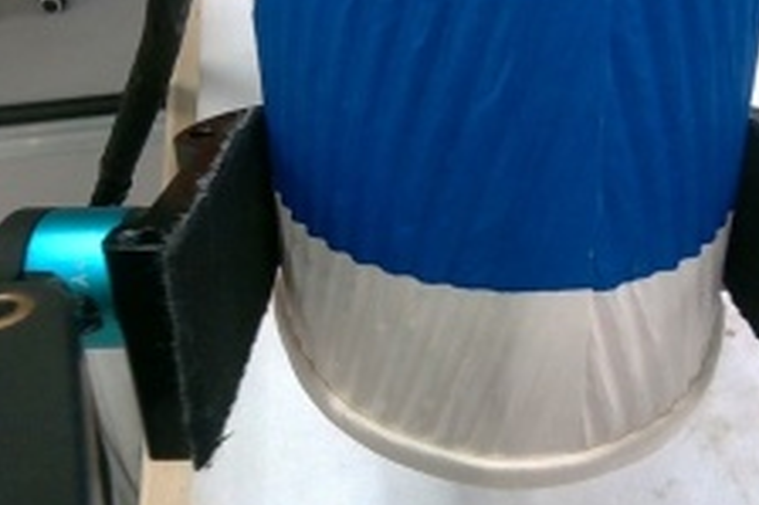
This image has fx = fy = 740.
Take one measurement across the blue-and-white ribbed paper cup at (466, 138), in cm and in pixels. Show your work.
True span ≈ 5.8 cm
Opposite edges: (272, 138), (743, 138)
Span in the image = 743 - 272 = 471 px
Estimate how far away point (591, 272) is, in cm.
8.3
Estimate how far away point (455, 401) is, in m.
0.089
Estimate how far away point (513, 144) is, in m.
0.076
